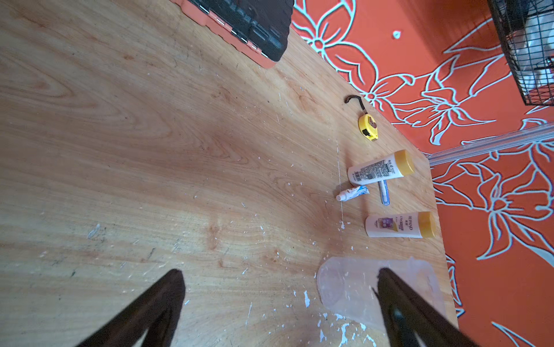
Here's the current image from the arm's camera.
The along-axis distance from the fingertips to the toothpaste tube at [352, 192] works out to 25.9 cm.
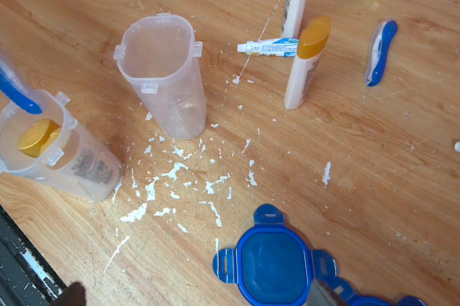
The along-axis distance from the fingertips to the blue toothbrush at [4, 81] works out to 16.1 cm.
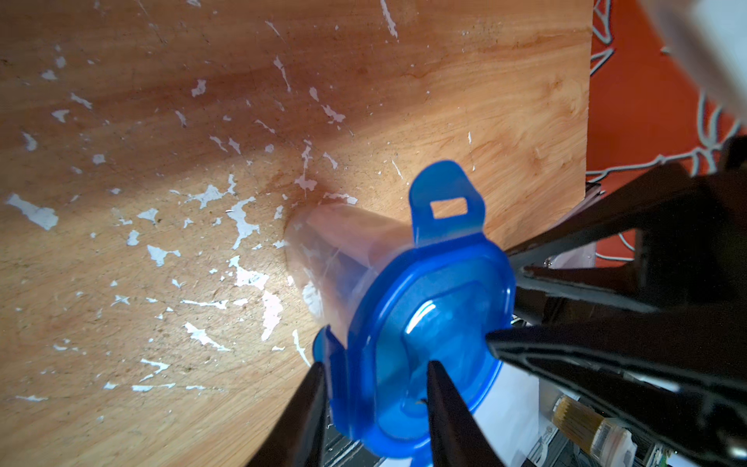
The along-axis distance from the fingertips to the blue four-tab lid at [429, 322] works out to 1.3 cm.
